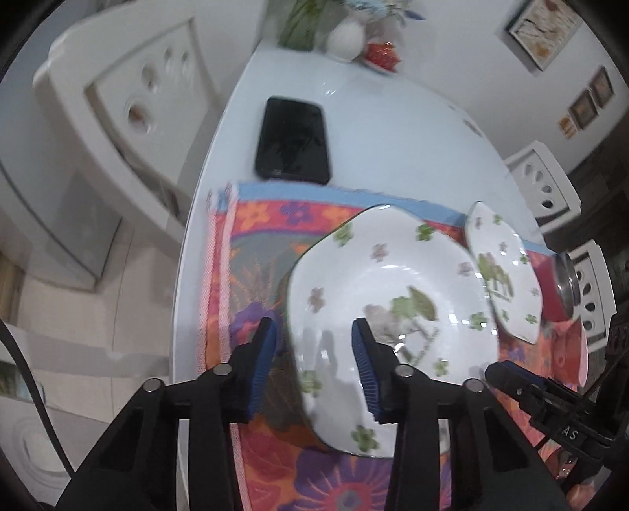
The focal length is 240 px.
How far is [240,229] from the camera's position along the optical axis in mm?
177

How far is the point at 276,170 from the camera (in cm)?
21.5

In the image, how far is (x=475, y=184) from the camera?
363mm

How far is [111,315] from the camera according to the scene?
694 mm

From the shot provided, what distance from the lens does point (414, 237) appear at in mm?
193

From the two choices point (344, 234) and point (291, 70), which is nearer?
point (344, 234)

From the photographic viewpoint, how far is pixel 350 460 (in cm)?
12.6

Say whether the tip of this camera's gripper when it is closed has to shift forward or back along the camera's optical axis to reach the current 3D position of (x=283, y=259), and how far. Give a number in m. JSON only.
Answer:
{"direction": "forward", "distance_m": 0.046}

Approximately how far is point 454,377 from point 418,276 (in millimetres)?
97

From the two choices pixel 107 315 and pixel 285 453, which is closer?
pixel 285 453

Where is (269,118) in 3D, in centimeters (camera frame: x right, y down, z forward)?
(-5.1, -17.1, 24.7)

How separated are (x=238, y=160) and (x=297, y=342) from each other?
18.3cm

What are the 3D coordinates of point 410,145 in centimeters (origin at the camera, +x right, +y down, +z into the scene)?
(15.9, -19.0, 33.6)

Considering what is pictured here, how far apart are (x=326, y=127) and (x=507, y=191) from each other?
496mm

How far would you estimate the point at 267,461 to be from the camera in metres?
0.112

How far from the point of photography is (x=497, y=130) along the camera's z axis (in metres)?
0.709

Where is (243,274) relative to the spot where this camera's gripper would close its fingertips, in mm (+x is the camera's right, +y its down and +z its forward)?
(-47, -27, 32)

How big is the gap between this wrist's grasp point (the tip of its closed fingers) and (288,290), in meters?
0.024

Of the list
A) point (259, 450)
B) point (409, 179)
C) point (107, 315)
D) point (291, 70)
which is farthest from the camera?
point (107, 315)

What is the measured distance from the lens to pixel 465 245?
255mm

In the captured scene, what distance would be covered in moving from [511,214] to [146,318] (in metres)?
1.166

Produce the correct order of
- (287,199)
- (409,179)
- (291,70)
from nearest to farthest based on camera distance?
(287,199), (409,179), (291,70)

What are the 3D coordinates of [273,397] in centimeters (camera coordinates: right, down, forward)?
(-2.4, 8.4, 13.4)

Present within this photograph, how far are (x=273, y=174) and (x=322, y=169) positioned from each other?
53mm

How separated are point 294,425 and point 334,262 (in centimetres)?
11.3

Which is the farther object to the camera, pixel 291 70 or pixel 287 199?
pixel 291 70

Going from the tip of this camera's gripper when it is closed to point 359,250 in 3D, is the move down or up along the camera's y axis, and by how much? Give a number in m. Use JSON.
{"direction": "up", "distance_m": 0.044}
